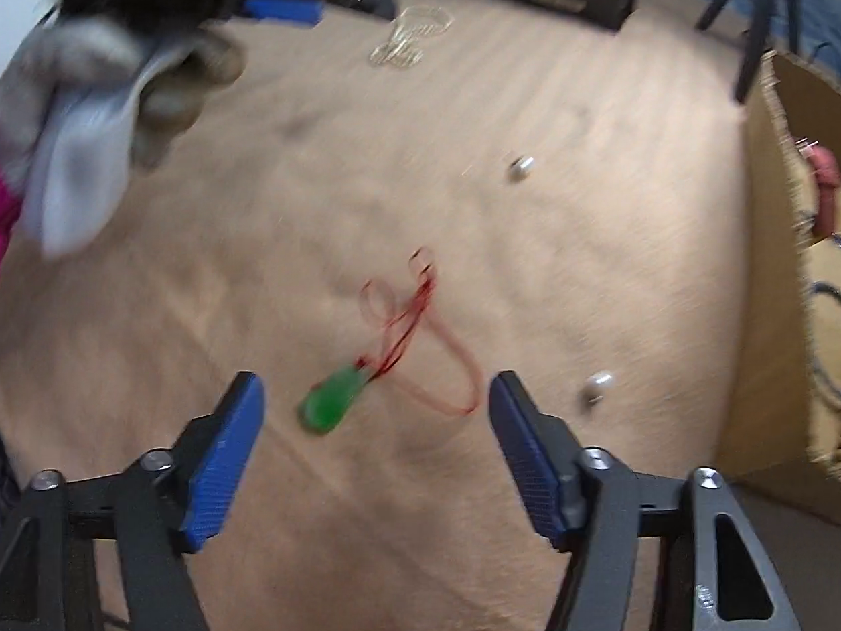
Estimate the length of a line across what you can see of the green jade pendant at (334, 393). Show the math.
True size: about 3.2 cm
Endpoints: (308, 429), (355, 365)
Size in pixels = sqrt((355 - 308)^2 + (429 - 365)^2) = 79 px
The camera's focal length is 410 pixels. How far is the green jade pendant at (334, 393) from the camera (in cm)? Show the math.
Distance from the camera = focal length * true size / size in pixels = 410 * 3.2 / 79 = 16.6 cm
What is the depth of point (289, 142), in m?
0.24
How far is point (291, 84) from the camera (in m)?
0.28
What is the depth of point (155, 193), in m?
0.25
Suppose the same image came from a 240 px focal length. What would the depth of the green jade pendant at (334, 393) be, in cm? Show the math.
Distance from the camera = focal length * true size / size in pixels = 240 * 3.2 / 79 = 9.7 cm
